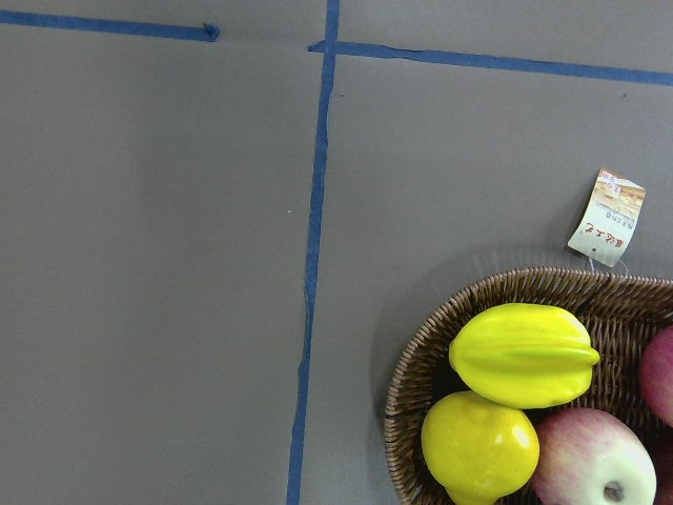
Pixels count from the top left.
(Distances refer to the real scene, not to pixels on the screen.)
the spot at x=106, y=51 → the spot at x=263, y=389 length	29 centimeters
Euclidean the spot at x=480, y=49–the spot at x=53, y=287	38 centimeters
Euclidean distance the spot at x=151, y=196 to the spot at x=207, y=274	7 centimeters
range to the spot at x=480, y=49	39 centimeters
